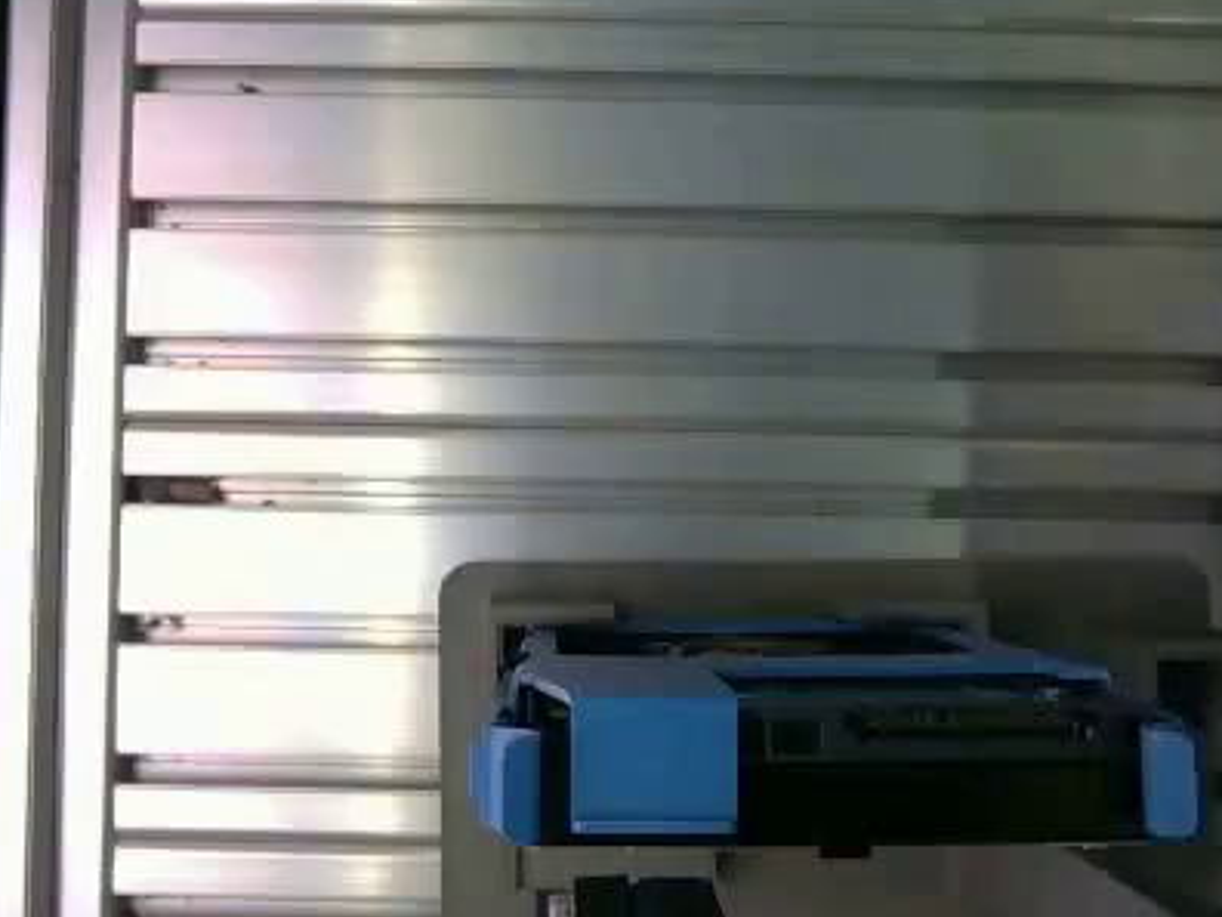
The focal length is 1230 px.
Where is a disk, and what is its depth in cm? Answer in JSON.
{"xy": [828, 745], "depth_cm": 19.6}
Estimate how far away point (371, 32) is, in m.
0.359
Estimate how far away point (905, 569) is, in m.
0.349
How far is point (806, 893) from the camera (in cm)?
33.9
